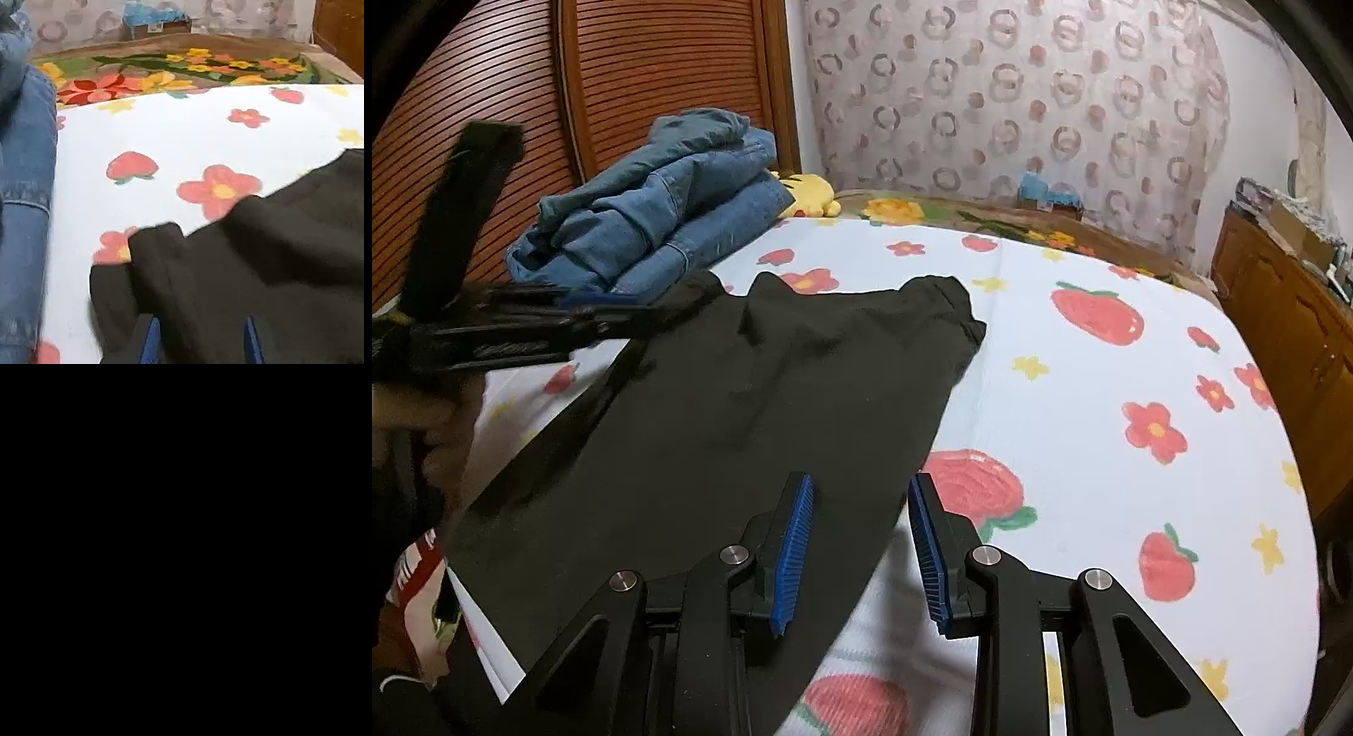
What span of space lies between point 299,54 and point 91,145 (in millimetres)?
1202

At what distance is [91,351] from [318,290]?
105 millimetres

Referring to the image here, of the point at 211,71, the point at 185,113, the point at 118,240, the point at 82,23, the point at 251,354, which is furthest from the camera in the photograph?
the point at 82,23

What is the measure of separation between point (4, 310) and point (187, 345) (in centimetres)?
7.3

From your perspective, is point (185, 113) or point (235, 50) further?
point (235, 50)

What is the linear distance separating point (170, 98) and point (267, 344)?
251 millimetres

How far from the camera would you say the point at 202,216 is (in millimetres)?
198

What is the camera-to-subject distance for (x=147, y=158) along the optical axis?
241mm

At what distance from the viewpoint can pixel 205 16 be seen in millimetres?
1782

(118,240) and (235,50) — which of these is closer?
(118,240)

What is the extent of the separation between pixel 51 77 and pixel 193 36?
1.807 ft

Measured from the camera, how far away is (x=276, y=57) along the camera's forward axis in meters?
1.174

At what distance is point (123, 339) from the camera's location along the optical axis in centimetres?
13.2

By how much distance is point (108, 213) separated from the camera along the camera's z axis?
19.9 centimetres

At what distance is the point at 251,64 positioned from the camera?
1.110 m

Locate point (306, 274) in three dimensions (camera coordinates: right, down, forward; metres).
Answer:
(0.057, 0.042, 0.152)

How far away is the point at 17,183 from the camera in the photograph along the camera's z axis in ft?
0.531

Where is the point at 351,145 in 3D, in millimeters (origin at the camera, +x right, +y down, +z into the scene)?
(135, -33, 261)

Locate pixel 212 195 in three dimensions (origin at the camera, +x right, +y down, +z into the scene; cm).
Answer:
(1.8, 0.8, 21.1)

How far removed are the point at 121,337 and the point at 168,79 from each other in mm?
941

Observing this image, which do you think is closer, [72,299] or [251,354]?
[251,354]

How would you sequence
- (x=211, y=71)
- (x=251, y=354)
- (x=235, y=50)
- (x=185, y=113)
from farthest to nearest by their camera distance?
(x=235, y=50) > (x=211, y=71) > (x=185, y=113) > (x=251, y=354)

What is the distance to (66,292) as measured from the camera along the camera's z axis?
0.157 meters
